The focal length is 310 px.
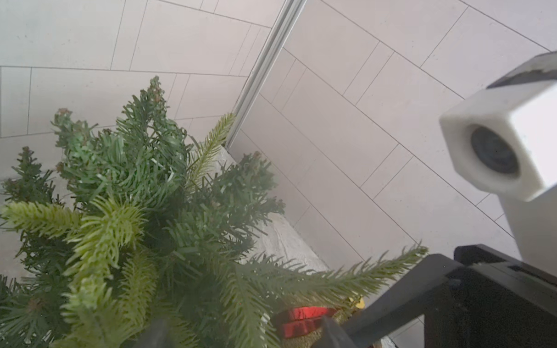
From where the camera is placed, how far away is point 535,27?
52.5 cm

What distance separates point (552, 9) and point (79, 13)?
2.358 ft

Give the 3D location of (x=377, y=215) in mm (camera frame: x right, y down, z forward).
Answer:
(220, 86, 737)

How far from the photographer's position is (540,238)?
0.442 feet

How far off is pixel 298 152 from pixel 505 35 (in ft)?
1.490

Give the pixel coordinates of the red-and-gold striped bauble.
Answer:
[306, 322]

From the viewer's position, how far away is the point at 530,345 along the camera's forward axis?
4.50 inches

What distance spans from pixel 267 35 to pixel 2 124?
0.560 metres

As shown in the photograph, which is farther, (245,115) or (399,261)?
(245,115)

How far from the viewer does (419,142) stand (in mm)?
655

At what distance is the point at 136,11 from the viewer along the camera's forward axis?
1.513 feet

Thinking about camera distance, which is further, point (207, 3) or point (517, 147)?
point (207, 3)

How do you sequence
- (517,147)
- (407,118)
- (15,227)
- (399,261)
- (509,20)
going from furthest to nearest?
(407,118)
(509,20)
(399,261)
(15,227)
(517,147)

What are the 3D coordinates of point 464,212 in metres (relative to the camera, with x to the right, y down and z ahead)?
(0.353, 0.066, 0.642)

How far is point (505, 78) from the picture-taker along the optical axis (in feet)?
0.406

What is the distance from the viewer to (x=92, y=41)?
0.442 meters

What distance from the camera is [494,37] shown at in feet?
1.817

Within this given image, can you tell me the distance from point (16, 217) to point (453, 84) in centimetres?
67.0
